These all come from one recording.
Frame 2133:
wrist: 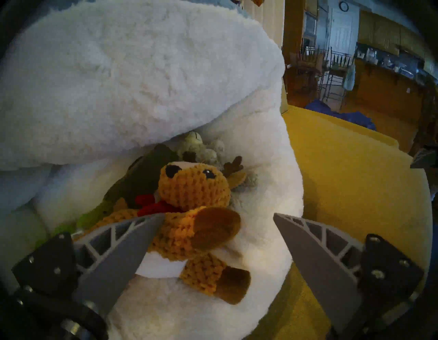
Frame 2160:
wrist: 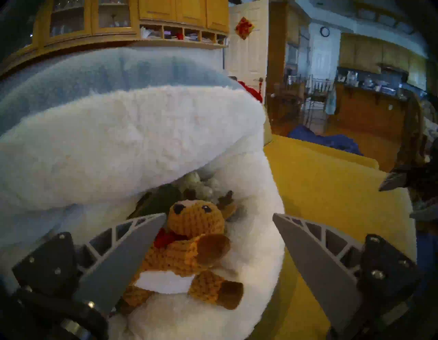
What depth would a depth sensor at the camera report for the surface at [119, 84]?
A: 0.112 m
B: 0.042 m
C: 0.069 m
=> A: 0.112 m
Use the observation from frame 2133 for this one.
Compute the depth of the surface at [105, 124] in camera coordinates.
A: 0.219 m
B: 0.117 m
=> B: 0.117 m
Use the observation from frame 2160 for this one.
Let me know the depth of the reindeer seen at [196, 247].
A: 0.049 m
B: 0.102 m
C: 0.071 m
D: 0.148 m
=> D: 0.148 m
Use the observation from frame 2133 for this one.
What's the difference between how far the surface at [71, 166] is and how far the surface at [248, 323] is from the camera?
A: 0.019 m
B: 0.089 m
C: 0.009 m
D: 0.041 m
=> B: 0.089 m
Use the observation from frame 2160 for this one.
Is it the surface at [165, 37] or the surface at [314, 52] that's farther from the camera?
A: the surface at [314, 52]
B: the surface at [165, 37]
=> A: the surface at [314, 52]
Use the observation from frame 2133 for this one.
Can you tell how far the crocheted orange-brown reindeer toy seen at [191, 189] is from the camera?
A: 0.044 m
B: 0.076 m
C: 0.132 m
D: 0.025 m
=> C: 0.132 m
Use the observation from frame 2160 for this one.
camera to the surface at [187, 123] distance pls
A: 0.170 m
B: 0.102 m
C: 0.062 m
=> A: 0.170 m
